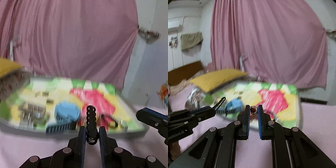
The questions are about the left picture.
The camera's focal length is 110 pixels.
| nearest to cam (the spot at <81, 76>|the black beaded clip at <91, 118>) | black beaded clip at <91, 118> |
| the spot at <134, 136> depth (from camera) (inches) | 9 |
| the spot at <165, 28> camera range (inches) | 39 |
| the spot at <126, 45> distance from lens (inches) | 52 |
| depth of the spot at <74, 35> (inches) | 47 |
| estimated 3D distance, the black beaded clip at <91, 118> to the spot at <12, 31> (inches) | 58 |
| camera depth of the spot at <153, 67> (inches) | 48 |
